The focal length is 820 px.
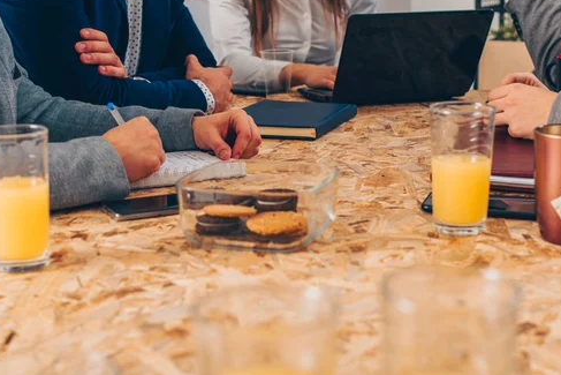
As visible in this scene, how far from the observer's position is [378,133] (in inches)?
70.0

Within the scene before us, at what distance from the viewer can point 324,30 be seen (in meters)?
3.07

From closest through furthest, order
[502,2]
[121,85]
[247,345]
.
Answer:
[247,345], [121,85], [502,2]

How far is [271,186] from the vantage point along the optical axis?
1.22m

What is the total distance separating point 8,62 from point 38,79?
399mm

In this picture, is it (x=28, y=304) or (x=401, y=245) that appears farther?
(x=401, y=245)

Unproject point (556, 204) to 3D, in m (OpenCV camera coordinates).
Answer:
(0.34, 0.02, 1.03)

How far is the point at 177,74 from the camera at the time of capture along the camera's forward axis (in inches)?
90.8

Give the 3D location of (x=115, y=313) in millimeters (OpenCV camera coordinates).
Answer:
(-170, 130, 842)

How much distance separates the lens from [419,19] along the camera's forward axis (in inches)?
78.9

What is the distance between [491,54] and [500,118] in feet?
8.32

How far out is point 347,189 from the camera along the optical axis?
4.33 feet

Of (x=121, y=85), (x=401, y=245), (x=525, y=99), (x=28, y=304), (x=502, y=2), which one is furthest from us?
(x=502, y=2)

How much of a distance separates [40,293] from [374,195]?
1.88ft

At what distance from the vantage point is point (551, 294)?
0.88 metres

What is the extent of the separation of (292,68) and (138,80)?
512 millimetres

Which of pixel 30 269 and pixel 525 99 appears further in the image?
pixel 525 99

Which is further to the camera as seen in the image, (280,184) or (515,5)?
(515,5)

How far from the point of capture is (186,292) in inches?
35.4

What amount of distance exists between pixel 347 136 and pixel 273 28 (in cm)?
131

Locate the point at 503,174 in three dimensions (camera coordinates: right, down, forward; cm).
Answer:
(35, -2, 129)

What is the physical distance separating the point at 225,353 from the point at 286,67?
1.88 meters

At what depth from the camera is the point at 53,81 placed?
201 centimetres
